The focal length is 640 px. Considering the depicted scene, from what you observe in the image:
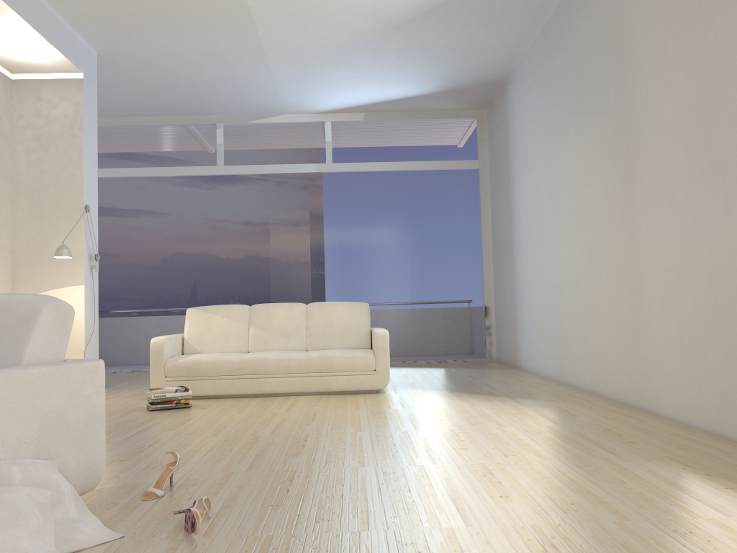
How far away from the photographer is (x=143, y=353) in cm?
996

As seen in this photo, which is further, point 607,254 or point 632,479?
point 607,254

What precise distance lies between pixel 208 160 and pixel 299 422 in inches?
456

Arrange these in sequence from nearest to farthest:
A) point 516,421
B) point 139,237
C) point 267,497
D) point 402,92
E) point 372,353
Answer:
point 267,497 < point 516,421 < point 372,353 < point 402,92 < point 139,237

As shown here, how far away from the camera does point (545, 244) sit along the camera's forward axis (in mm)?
6549

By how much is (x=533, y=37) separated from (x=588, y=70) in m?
1.67

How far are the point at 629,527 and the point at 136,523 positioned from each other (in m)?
1.72

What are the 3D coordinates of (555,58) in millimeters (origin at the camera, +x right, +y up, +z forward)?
(1784, 2080, 6097)

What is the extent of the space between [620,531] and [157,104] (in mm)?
8025

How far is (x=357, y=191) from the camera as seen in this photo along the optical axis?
9.08 m

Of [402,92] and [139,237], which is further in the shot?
[139,237]

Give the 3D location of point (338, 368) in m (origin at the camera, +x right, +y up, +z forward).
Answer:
(-0.27, -0.83, 5.77)

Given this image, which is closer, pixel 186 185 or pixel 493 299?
pixel 493 299

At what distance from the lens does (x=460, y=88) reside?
822cm

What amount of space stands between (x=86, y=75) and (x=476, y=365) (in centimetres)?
568

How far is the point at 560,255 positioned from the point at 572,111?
133 cm

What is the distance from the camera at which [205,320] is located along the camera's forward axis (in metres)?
6.39

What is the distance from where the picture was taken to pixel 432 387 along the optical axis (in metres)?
6.10

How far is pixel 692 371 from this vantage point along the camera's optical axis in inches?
149

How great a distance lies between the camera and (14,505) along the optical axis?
187 centimetres

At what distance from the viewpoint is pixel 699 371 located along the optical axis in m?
3.71

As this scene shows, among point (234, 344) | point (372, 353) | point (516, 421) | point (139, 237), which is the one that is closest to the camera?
point (516, 421)

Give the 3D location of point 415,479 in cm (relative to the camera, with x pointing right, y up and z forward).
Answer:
(21, -89, 280)
